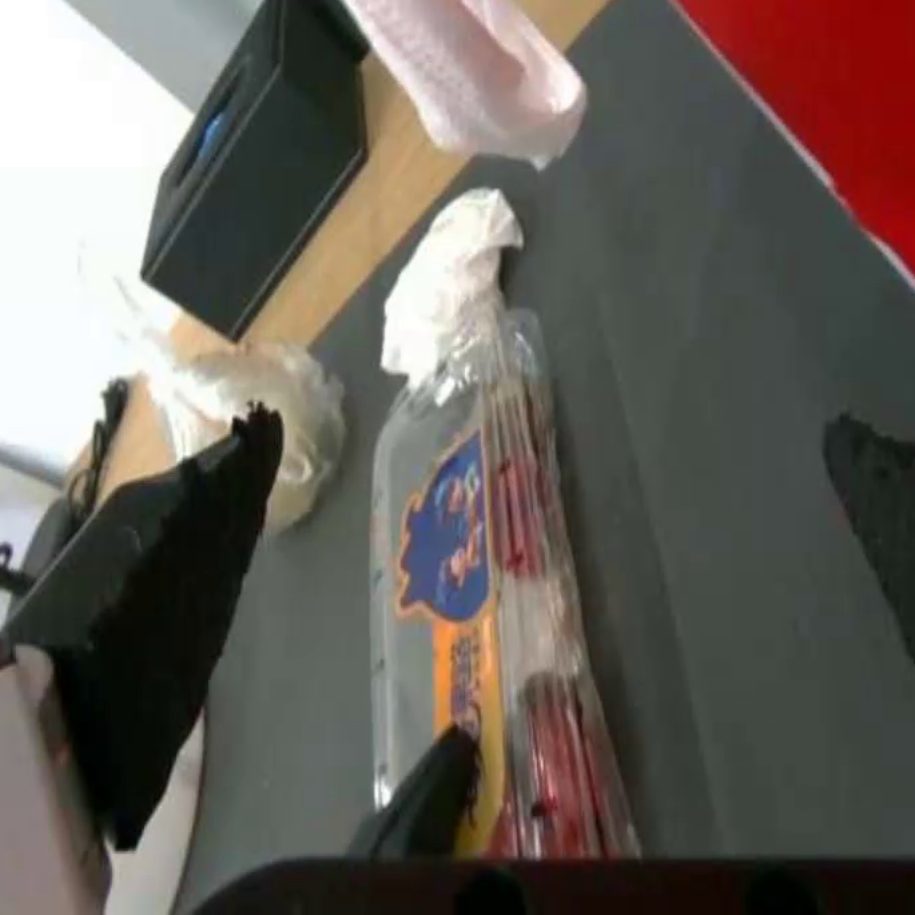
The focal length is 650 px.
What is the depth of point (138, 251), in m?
0.752
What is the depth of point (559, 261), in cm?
33.6
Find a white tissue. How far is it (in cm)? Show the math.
Location: (450, 271)
Endpoints: (409, 259), (478, 304)
Apparent size = sqrt((478 - 409)**2 + (304 - 259)**2) = 82 px
True size ~ 4.4 cm
Distance = focal length * true size / apparent size = 650 * 4.4 / 82 = 34.9 cm
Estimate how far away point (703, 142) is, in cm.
29.6
